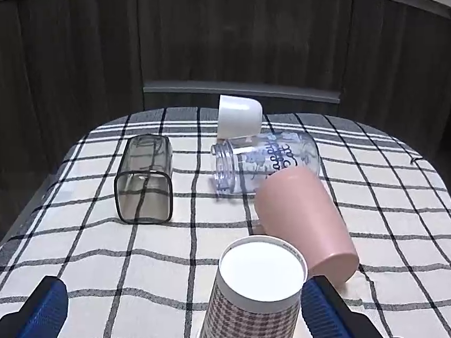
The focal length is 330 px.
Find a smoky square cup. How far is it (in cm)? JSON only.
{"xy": [144, 179], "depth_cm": 35.7}
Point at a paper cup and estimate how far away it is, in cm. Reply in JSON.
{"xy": [252, 312], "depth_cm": 16.8}
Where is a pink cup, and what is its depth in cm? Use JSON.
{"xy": [307, 223], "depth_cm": 26.4}
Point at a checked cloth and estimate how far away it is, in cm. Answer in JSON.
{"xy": [428, 257], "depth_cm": 29.2}
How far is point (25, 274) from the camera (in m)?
0.285
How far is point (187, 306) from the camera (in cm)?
26.6
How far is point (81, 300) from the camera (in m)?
0.263
